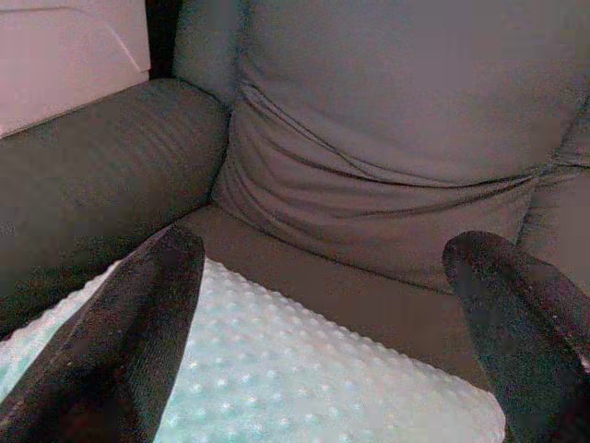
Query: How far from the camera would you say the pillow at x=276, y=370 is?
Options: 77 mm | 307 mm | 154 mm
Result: 307 mm
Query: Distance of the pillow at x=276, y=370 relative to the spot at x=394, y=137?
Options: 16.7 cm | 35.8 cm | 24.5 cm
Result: 35.8 cm
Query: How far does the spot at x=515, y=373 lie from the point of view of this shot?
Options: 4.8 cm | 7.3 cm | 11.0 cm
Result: 7.3 cm
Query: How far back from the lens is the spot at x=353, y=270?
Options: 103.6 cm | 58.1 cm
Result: 58.1 cm
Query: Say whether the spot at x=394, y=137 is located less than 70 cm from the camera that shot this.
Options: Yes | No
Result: Yes
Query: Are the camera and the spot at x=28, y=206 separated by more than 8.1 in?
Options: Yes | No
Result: Yes
